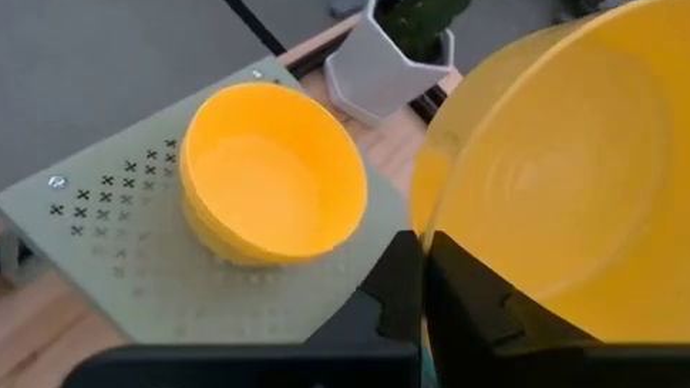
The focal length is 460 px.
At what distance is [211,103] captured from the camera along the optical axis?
28.3cm

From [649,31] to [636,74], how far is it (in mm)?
17

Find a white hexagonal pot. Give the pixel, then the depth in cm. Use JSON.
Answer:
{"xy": [383, 51], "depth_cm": 54.0}

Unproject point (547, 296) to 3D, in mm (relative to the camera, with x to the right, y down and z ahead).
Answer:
(70, 36, 156)

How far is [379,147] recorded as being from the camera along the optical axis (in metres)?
0.647

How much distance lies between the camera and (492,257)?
5.89 inches

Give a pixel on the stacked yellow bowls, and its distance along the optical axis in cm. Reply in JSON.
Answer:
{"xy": [273, 186], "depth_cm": 32.5}

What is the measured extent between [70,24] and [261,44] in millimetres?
630

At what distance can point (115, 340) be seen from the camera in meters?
0.387

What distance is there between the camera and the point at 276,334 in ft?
0.977

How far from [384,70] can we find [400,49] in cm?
4.3

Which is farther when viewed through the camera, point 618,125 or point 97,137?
point 97,137

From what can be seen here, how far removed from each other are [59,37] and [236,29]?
593mm

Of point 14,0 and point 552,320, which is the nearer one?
point 552,320

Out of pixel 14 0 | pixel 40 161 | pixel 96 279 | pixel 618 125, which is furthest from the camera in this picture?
pixel 14 0

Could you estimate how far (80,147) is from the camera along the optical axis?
4.224 feet

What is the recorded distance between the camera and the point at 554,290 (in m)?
0.156

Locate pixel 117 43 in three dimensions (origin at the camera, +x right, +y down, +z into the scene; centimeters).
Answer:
(-70.9, -47.4, 147.8)

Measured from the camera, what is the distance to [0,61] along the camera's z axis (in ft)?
4.177
